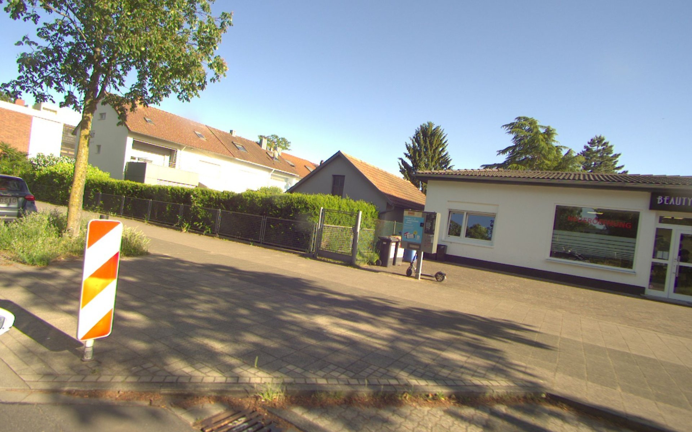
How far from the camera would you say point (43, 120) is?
46.6 metres

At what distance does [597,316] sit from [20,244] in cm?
1198

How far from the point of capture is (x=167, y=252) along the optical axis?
30.8 ft

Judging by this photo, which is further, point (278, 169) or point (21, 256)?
point (278, 169)

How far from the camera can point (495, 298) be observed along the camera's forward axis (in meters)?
8.35

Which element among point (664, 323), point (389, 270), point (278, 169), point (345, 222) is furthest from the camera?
point (278, 169)

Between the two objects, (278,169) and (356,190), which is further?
(278,169)

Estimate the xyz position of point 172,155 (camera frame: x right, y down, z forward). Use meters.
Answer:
(-15.31, -5.92, 31.09)

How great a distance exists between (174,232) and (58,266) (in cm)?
845

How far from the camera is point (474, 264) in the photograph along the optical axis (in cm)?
1357

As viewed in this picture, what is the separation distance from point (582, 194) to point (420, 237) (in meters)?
6.51

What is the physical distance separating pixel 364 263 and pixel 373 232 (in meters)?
3.89

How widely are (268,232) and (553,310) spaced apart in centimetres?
902

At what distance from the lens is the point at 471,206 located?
13804 mm

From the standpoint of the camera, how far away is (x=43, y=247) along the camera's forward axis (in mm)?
6755

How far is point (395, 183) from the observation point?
20368 millimetres

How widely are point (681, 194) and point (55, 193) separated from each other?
1228 inches

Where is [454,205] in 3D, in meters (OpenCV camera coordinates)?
(4.27, -0.80, 14.16)

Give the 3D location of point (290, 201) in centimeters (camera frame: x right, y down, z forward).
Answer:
(-198, -83, 1235)

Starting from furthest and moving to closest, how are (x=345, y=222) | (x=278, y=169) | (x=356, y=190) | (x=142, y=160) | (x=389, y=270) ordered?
(x=278, y=169), (x=142, y=160), (x=356, y=190), (x=345, y=222), (x=389, y=270)

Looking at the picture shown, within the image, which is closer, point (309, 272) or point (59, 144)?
point (309, 272)

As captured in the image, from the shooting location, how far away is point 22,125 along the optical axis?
44790mm

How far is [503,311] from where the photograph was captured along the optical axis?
7075mm
